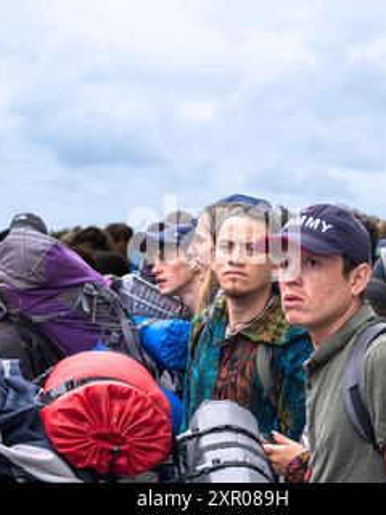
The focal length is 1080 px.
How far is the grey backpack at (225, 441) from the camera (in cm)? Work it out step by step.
Edge pixels: (176, 439), (261, 439)
Real size ≈ 26.1 cm
Size in the image = 261 − 176 = 85 px
Distance = focal length × real size ÷ size in the image = 1080 × 26.1 ÷ 85 = 331.6 cm
